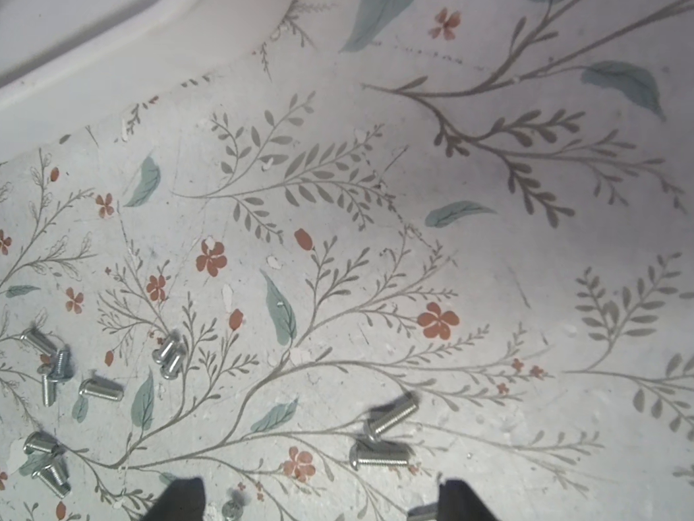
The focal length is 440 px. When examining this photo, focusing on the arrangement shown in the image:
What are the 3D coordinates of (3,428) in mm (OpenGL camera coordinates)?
(-217, -98, -264)

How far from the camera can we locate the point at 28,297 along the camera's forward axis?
0.810 ft

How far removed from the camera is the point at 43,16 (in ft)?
0.72

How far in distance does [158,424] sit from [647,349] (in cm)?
21.6

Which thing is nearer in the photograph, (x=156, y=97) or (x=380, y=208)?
(x=380, y=208)

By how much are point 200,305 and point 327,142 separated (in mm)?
95

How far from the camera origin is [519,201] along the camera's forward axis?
0.533ft

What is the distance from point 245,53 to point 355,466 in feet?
0.54

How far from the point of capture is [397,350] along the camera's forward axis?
7.16 inches

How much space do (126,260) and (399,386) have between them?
0.15 meters

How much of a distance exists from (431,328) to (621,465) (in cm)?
7.6

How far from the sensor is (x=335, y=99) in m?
0.18

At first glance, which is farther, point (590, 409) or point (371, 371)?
point (371, 371)

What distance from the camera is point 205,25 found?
0.14 m

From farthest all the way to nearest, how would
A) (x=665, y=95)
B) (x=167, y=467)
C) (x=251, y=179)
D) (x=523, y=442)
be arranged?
(x=167, y=467) > (x=251, y=179) > (x=523, y=442) > (x=665, y=95)

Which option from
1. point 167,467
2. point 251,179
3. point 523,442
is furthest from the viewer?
point 167,467

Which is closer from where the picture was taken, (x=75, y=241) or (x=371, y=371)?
(x=371, y=371)

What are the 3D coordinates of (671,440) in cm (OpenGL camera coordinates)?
(10.7, -5.6, -15.6)

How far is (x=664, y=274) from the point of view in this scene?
0.15 meters

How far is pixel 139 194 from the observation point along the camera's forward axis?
8.46 inches

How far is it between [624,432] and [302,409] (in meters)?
0.12

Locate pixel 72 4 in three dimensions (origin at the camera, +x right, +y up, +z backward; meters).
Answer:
(-0.140, 0.120, -0.212)

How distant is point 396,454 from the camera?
0.18 meters
